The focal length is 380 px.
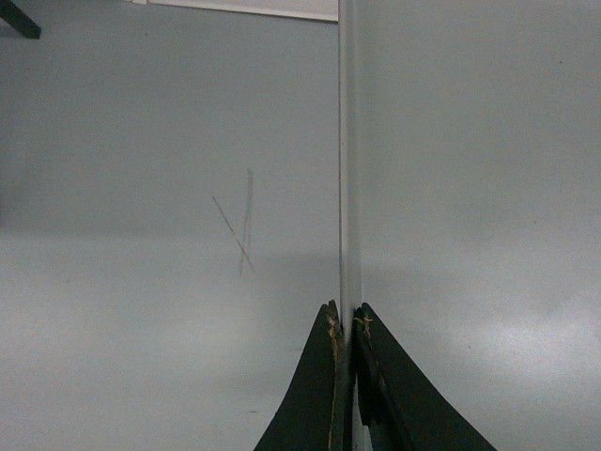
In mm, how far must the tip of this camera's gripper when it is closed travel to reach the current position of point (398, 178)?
52

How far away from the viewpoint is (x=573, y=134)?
131 millimetres

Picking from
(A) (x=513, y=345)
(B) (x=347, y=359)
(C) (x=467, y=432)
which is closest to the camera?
(C) (x=467, y=432)

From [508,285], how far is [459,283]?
0.015 meters

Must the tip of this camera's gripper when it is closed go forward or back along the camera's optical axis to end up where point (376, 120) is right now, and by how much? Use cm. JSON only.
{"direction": "forward", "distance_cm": 2.8}

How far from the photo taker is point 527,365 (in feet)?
0.361

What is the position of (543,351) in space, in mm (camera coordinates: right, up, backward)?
(69, -35, -110)

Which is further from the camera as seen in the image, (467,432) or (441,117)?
(441,117)

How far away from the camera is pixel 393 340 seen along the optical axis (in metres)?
0.082

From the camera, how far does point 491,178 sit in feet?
0.415

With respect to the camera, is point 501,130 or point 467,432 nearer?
point 467,432

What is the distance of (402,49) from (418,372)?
111mm

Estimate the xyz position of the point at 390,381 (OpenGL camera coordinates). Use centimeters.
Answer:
(1.5, -2.8, -7.2)

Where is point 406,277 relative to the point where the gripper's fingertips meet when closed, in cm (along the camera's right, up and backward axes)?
(2.2, 0.9, -1.9)

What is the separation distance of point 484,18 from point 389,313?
114mm

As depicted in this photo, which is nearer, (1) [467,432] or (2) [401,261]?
(1) [467,432]

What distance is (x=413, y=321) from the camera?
0.121 m

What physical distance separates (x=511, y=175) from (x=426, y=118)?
34 millimetres

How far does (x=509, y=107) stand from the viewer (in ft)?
0.438

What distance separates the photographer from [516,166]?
0.127 m

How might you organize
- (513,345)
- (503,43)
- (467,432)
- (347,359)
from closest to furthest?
(467,432) < (347,359) < (513,345) < (503,43)

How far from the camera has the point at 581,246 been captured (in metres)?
0.116

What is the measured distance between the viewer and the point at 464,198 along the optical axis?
125 mm

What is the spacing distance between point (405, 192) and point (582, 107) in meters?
0.074

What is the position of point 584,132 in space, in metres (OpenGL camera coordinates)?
(0.096, 0.035, -0.132)

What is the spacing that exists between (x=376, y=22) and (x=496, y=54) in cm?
4.6
